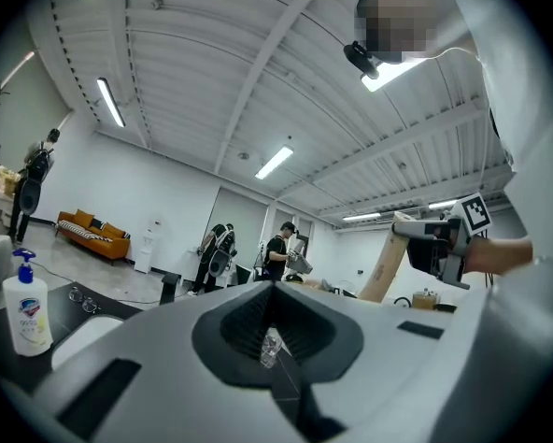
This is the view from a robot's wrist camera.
- So is the surface at 258,201 further from the camera than 2 metres, would you say? (yes/no)
- yes
- Need to know if the surface at 145,237 is further from the camera than the surface at 216,213. (yes/no)
- no
- What is the Euclidean distance between the surface at 258,201 and the surface at 253,169? A rough figure will do.
- 1.1 metres
- Who's closer to the camera, the surface at 231,122 or the surface at 153,226?
- the surface at 231,122
- Distance of the surface at 398,179 from the lens? A rough figure will do.
- 2.3 metres
- I'd like the distance from the camera to the surface at 253,169. A rough figure will do.
- 3.2 metres
